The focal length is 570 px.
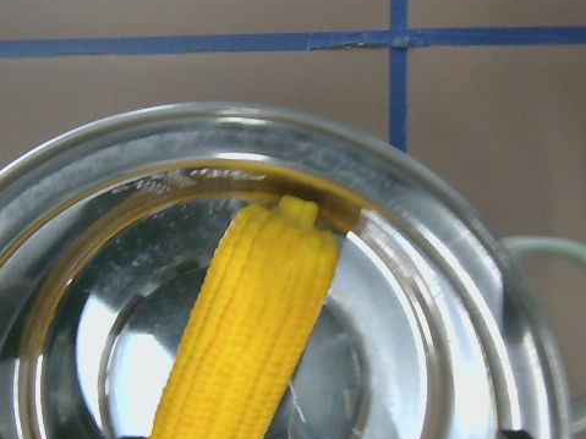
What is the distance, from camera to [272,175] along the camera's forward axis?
0.665 feet

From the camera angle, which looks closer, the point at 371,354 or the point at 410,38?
the point at 371,354

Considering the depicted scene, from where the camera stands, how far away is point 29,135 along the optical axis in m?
0.311

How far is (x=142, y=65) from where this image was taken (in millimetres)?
313

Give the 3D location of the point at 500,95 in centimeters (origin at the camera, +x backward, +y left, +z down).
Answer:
(-32.0, -11.5, -6.8)

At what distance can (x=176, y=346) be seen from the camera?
285mm

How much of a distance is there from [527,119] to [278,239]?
7.14 inches

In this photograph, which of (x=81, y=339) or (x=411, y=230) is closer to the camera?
(x=411, y=230)

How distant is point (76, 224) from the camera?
0.760ft

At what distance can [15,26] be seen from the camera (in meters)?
0.311

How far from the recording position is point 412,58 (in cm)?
31.8

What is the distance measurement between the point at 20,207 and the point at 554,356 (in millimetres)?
190

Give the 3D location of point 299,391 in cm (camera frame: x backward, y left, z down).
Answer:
(-28.5, -0.3, 8.7)

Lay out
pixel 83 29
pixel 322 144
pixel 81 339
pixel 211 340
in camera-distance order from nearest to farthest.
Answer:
pixel 322 144 → pixel 211 340 → pixel 81 339 → pixel 83 29

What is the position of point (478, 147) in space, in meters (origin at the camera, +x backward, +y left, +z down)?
(-0.319, -0.103, -0.040)

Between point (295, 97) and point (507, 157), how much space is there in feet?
0.399

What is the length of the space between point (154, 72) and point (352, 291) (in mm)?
161

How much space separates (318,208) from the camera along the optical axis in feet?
0.746

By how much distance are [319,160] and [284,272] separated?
0.049m

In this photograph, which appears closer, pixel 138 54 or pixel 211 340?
pixel 211 340

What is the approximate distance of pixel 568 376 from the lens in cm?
32.1

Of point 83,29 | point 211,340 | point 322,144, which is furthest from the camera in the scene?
point 83,29
